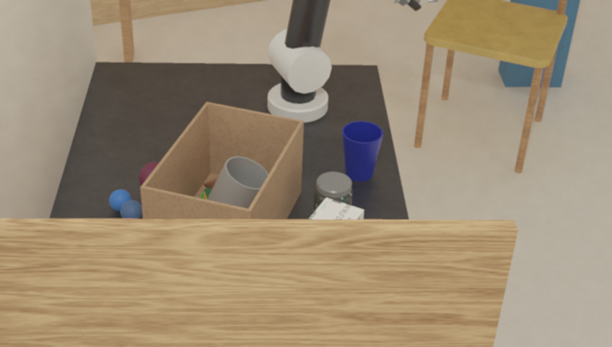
The mug at (234, 189) has a width of 8 centimeters.
The cup at (361, 149) has a width of 7 centimeters.
The camera depth at the mug at (234, 189) is 163 centimeters.
The longest side of the cup at (361, 149) is approximately 12 centimeters.
The z-distance from the camera to the ball at (119, 199) is 179 centimeters.
